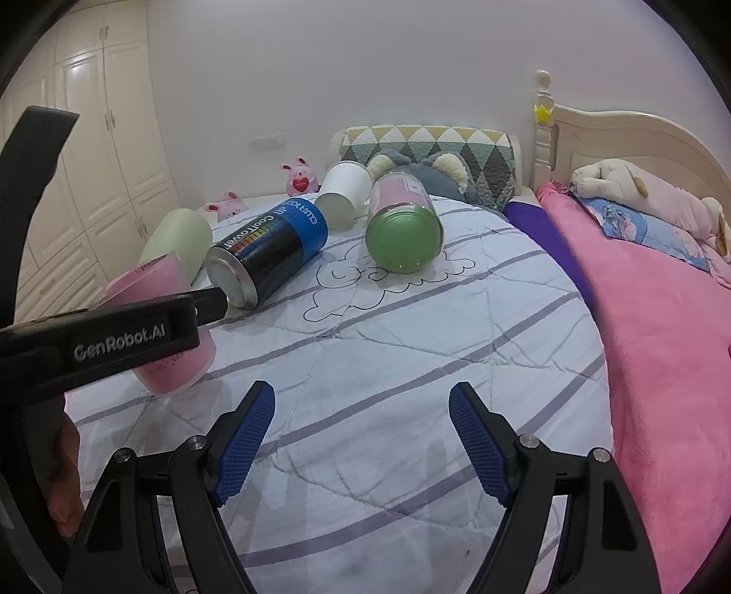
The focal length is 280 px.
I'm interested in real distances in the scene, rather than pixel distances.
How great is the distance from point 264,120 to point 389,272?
1.38 meters

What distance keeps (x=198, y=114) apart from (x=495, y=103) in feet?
5.15

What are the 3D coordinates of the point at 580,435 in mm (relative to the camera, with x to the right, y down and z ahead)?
(120, 67, 109)

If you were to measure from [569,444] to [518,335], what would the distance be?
0.08m

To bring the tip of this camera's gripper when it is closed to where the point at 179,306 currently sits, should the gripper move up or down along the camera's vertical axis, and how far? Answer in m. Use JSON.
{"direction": "up", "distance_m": 0.039}

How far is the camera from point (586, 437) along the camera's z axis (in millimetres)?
107

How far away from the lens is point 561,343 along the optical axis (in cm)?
15.7

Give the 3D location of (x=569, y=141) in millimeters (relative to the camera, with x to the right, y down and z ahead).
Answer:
(815, -671, 715)

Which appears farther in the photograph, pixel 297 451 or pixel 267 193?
pixel 267 193

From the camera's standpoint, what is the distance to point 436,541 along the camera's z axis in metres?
0.09

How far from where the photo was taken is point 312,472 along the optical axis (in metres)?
0.12

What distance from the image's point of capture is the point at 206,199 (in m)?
1.58

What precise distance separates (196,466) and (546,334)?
0.679 ft

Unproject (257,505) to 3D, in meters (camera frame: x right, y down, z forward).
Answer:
(-0.049, 0.091, 0.105)

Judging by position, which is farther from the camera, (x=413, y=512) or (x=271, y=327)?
(x=271, y=327)

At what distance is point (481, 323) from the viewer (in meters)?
0.18

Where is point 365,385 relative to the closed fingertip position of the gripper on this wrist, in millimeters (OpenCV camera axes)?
(2, 5, 27)

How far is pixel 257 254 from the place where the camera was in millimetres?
206

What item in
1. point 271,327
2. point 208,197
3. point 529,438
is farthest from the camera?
point 208,197

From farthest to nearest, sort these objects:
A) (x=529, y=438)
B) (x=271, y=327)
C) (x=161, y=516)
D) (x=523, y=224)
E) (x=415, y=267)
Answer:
(x=523, y=224), (x=415, y=267), (x=271, y=327), (x=161, y=516), (x=529, y=438)

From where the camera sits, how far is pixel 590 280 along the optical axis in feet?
1.50

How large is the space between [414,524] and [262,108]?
156.5 cm

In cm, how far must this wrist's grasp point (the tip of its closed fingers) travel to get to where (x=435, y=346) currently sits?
6.5

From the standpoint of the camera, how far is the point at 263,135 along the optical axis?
1.18 metres

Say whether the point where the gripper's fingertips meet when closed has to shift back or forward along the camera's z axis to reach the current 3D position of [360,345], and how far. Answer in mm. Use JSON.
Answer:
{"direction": "forward", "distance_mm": 52}

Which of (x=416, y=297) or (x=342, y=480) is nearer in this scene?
(x=342, y=480)

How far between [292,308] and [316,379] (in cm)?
7.8
